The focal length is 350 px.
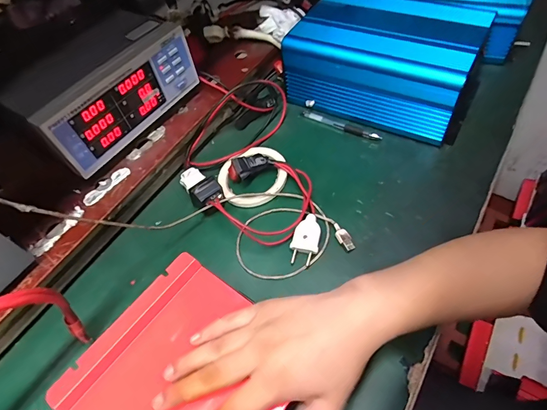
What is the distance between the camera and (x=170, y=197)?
1.564ft

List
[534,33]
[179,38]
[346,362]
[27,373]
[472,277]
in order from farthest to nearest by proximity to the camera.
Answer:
[534,33]
[179,38]
[27,373]
[472,277]
[346,362]

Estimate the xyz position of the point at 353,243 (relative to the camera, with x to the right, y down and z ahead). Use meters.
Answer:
(0.096, 0.046, 0.417)

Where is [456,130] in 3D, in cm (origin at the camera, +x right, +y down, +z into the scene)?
(26.4, -10.7, 49.6)

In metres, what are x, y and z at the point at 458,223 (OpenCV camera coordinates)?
(0.223, 0.023, 0.414)

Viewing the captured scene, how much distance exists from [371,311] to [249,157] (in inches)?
10.71

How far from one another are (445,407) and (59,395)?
1.598 ft

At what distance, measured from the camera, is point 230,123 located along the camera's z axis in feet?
1.82

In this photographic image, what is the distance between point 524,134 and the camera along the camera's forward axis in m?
0.93

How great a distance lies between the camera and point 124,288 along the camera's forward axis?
41.5cm

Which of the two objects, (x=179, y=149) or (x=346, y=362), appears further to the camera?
(x=179, y=149)

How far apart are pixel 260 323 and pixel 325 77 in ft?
1.19

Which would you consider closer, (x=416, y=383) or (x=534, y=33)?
(x=416, y=383)

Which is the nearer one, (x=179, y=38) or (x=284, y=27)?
(x=179, y=38)

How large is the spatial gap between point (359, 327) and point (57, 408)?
0.846 feet

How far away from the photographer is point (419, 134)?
486 millimetres

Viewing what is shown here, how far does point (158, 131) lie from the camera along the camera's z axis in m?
0.48

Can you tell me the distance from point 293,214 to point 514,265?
0.791 ft

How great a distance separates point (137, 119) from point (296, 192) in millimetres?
225

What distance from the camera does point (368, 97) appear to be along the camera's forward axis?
0.49 metres

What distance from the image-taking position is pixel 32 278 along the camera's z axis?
37.7 cm

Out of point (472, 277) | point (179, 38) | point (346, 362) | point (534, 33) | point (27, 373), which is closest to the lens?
point (346, 362)

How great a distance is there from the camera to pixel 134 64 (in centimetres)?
41.1
